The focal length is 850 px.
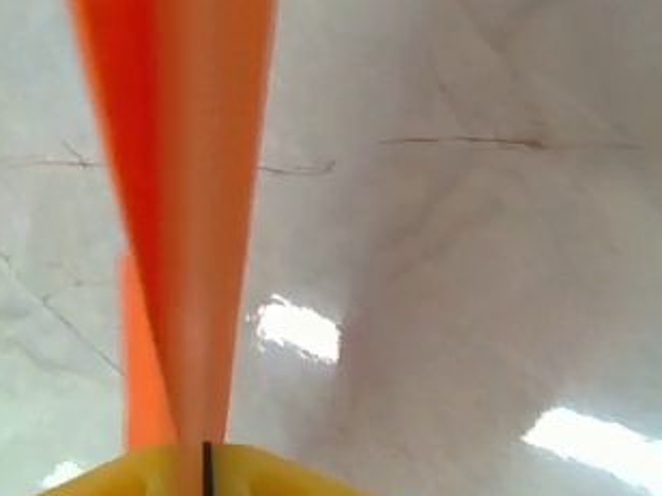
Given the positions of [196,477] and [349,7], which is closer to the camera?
[196,477]

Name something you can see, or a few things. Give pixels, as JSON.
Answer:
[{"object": "plane", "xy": [192, 114]}]

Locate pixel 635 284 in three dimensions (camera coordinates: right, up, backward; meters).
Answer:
(0.045, -0.005, -0.137)

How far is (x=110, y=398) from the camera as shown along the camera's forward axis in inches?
7.79

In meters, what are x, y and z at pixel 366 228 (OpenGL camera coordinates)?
(0.006, 0.004, -0.154)

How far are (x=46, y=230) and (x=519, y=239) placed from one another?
109 millimetres

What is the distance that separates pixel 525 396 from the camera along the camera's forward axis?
0.492 ft

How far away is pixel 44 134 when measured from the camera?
184 mm

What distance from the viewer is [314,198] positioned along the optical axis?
157 millimetres

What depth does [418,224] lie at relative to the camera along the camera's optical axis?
15.0 centimetres

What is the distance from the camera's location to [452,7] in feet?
0.445

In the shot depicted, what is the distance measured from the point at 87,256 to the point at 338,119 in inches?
2.87

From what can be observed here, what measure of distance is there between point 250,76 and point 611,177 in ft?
0.206

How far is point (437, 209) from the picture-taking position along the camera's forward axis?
5.79 inches

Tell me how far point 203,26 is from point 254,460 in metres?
0.090

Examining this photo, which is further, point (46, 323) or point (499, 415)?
point (46, 323)

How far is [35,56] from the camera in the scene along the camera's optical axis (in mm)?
179

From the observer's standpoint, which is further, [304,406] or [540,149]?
[304,406]
